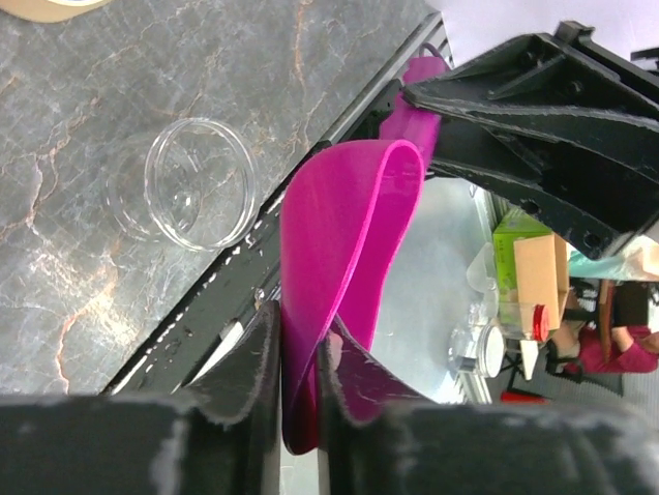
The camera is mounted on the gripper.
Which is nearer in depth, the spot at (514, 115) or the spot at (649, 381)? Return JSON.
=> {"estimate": "spot at (514, 115)"}
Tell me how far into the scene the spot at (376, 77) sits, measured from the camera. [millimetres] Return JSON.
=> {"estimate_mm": 552}
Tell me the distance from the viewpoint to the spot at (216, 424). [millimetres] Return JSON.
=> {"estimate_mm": 35}
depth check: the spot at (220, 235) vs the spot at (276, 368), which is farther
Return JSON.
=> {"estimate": "spot at (220, 235)"}
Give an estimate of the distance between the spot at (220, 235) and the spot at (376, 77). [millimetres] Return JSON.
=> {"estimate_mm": 314}
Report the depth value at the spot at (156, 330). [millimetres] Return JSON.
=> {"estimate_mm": 312}
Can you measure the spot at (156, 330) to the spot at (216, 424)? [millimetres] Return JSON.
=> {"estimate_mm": 303}
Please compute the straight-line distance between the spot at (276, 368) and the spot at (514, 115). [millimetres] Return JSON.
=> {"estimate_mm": 172}
